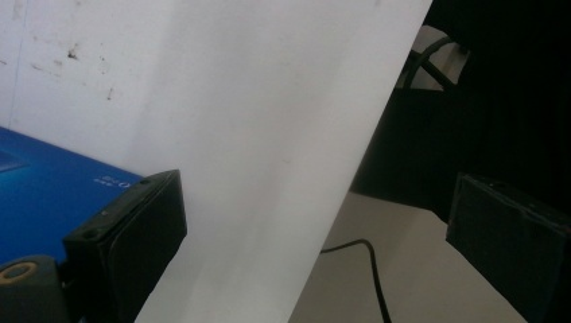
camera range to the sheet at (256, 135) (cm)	25
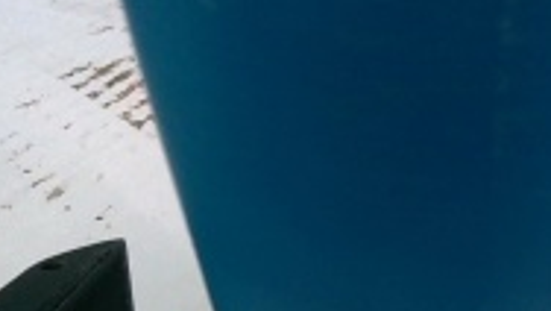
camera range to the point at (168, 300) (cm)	18
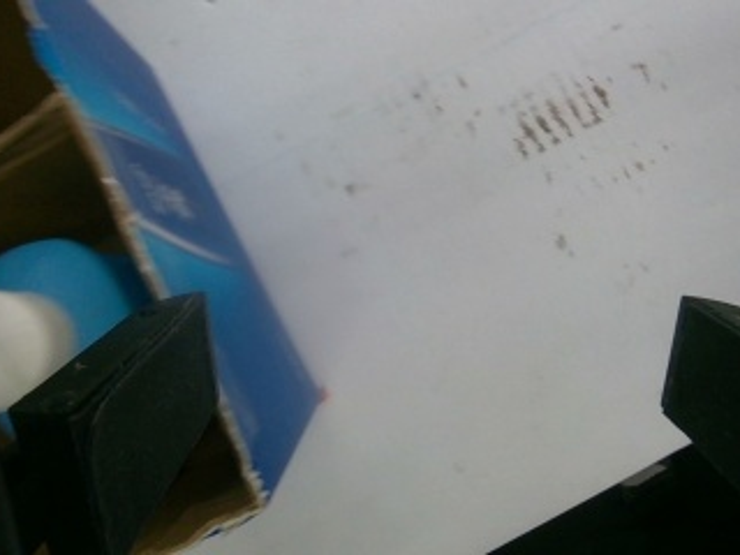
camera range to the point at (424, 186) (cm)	33
